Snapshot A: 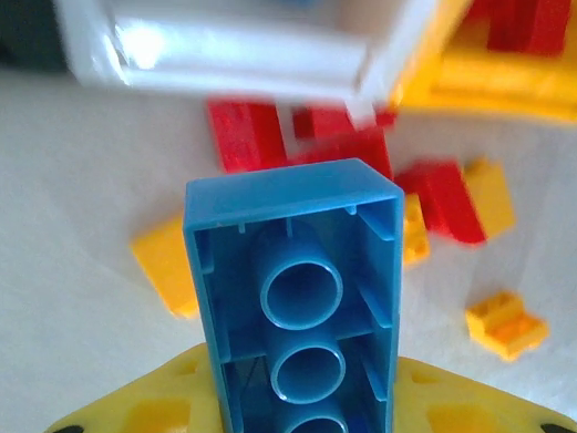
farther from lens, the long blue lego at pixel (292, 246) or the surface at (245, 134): The surface at (245, 134)
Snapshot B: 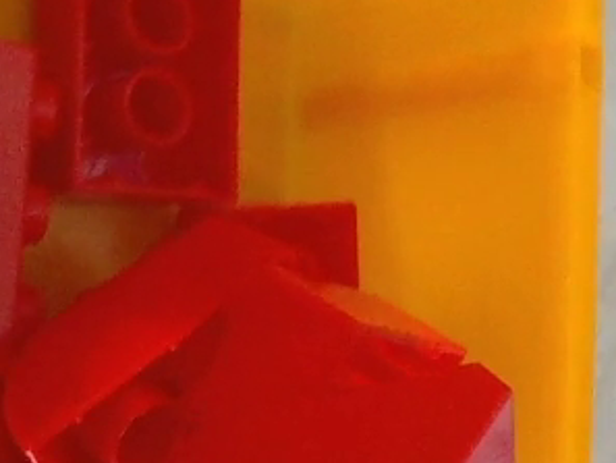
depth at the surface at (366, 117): 17.4 cm
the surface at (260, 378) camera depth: 10.7 cm
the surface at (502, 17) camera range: 14.6 cm
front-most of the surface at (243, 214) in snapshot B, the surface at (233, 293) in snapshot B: The surface at (233, 293) in snapshot B
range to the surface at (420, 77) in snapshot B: 16.2 cm
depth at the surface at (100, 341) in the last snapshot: 12.0 cm
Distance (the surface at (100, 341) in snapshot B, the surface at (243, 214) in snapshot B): 4.7 cm
